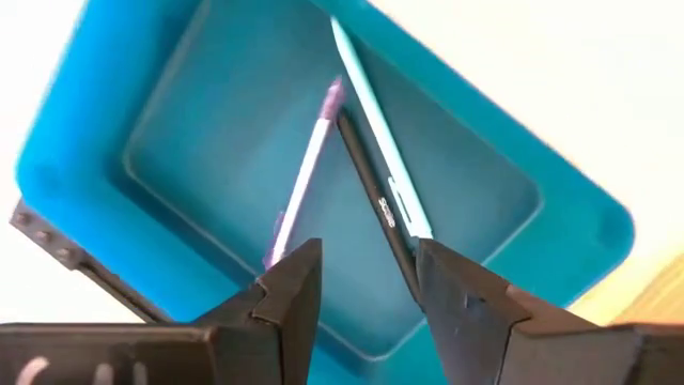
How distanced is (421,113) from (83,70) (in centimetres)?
18.3

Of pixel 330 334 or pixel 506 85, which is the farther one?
pixel 330 334

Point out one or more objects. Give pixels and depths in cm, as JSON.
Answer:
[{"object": "dark blue bin", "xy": [160, 118], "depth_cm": 23.1}]

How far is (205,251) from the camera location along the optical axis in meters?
0.238

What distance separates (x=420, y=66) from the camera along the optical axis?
0.169m

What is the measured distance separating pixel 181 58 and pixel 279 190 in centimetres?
10.5

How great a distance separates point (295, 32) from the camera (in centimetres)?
20.5

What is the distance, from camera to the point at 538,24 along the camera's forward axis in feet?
0.608

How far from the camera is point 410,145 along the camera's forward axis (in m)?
0.209

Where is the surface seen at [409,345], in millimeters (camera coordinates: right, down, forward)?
(44, 100, 231)

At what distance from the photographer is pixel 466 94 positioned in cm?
15.4

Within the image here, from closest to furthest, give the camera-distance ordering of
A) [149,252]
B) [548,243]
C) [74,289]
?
[548,243], [149,252], [74,289]

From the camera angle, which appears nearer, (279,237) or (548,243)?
(548,243)

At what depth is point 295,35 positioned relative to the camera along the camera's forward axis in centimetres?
20.5

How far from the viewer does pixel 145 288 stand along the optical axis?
18.9 cm

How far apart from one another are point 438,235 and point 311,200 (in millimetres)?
85

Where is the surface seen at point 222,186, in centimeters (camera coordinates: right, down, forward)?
(-8.2, -0.6, 23.5)

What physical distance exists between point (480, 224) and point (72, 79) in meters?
0.239
